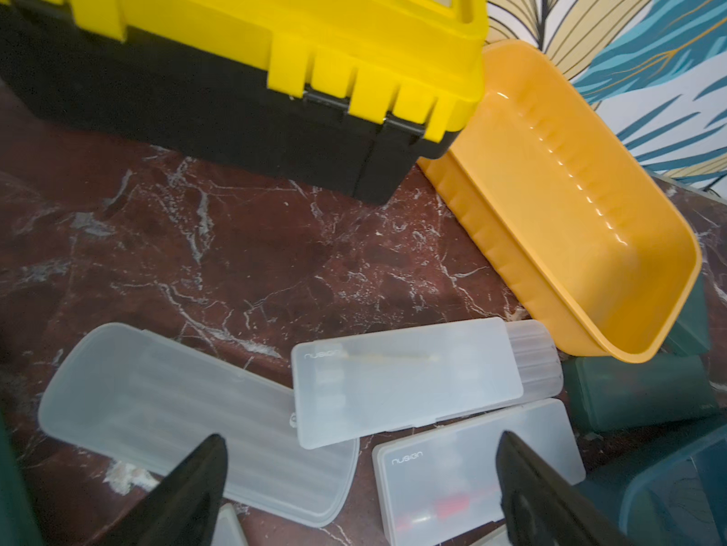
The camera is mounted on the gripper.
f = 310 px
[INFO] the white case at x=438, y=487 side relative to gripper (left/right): right
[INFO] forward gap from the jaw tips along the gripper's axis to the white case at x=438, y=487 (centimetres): 8.3
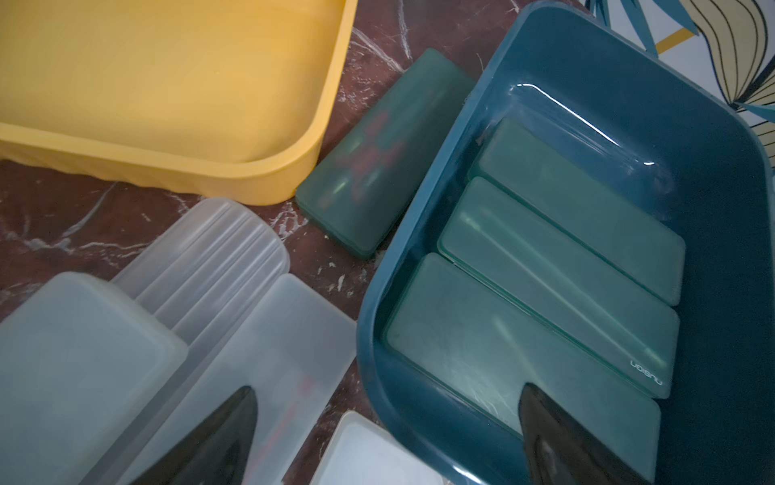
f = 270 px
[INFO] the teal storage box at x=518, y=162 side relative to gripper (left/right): right
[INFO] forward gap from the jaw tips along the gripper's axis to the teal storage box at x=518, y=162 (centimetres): 17.5
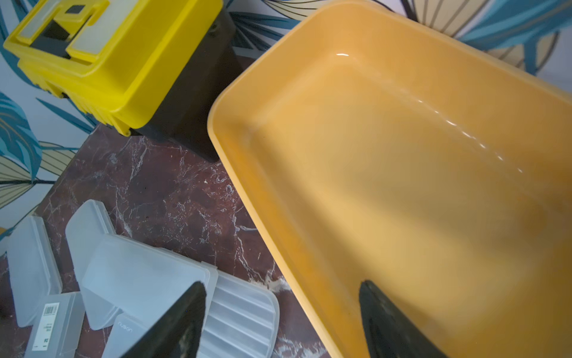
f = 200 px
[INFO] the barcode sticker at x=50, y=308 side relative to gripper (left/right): left
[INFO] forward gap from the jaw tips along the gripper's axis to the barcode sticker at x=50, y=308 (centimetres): 12.3
